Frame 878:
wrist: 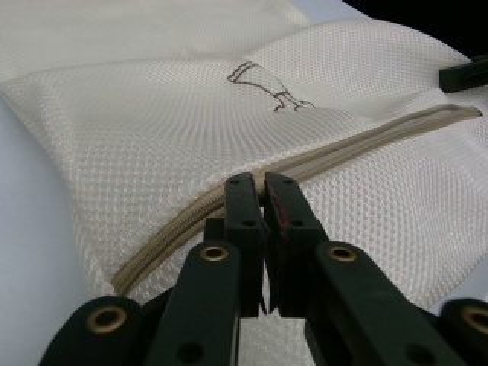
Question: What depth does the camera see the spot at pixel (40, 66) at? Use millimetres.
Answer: Estimated at 267 mm.

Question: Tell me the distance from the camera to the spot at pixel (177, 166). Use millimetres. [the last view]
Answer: Looks like 156 mm.

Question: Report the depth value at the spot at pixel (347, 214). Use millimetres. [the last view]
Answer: Around 168 mm.

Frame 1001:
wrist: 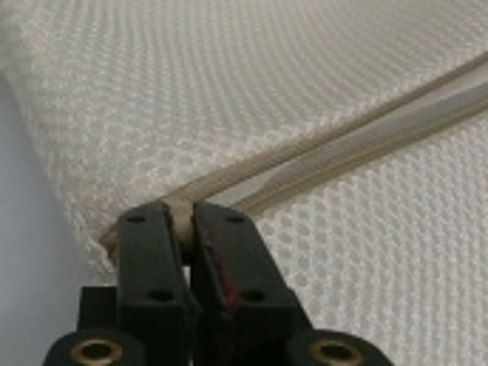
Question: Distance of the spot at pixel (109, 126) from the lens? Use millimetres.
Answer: The spot at pixel (109, 126) sits about 167 mm away.

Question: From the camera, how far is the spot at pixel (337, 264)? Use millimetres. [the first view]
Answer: Approximately 68 mm.

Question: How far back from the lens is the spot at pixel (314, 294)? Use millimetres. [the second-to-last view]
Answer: Roughly 74 mm from the viewpoint.

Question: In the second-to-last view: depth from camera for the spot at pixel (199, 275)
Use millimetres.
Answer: The depth is 65 mm.

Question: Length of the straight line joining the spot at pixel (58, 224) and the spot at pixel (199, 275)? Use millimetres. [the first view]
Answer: Approximately 158 mm.

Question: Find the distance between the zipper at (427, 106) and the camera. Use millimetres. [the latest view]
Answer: Close to 234 mm.

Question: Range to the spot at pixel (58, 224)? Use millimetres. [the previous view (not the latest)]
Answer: Estimated at 188 mm.

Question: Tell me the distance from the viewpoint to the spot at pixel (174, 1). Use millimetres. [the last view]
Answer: It's roughly 225 mm from the lens.

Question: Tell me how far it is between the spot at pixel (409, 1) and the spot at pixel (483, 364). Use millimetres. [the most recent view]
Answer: They're about 155 mm apart.

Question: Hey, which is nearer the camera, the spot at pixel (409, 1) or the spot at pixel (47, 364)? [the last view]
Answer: Looks like the spot at pixel (47, 364).

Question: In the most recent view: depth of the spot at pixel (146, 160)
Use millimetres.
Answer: About 163 mm.

